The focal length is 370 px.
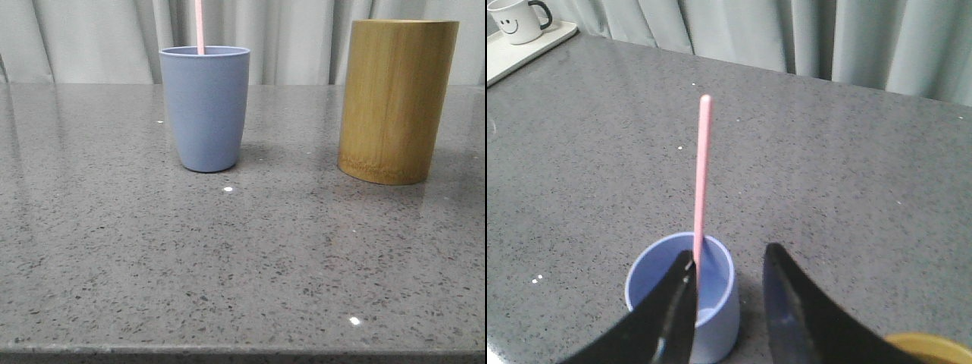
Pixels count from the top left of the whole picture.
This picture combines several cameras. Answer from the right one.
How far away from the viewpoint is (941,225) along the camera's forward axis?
37.9 cm

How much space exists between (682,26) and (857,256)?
51.4 cm

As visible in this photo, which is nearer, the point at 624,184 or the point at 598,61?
the point at 624,184

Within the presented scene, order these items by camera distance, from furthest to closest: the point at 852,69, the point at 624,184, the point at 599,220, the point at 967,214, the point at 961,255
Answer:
the point at 852,69
the point at 624,184
the point at 599,220
the point at 967,214
the point at 961,255

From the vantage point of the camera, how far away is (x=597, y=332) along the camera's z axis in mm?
358

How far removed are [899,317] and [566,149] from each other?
0.488 meters

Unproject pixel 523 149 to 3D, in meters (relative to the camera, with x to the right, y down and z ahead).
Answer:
(-0.317, -0.037, 0.586)

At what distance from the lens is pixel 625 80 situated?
0.690m

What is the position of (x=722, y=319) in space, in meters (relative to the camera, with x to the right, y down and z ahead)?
(-0.003, 0.101, 0.259)

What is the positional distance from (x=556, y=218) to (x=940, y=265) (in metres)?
0.431

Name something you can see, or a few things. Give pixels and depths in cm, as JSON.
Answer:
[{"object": "cup", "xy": [714, 282], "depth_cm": 32.1}, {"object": "chopstick", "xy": [703, 174], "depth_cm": 26.8}, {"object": "pale tray", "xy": [537, 43], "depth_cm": 84.9}, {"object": "white smiley mug", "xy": [513, 19], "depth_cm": 83.1}]

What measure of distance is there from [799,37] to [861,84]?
0.121m

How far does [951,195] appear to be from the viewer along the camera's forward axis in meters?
0.402

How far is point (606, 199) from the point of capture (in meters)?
0.482

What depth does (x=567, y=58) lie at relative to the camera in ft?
2.610

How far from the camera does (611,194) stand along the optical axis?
1.595 ft

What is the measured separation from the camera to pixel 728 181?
1.539 ft

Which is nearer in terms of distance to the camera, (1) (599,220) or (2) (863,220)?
(2) (863,220)
